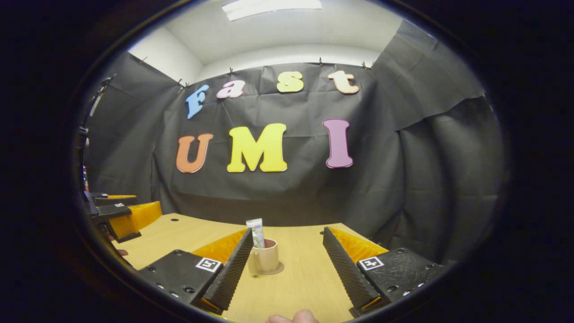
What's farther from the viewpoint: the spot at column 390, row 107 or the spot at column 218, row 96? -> The spot at column 218, row 96
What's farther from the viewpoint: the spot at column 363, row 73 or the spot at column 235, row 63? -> The spot at column 235, row 63
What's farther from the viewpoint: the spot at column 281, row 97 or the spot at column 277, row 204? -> The spot at column 281, row 97
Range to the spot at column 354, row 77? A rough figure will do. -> 845 mm
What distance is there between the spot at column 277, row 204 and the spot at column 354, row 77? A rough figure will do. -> 1179 mm
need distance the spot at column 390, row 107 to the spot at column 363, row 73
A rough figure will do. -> 445 mm
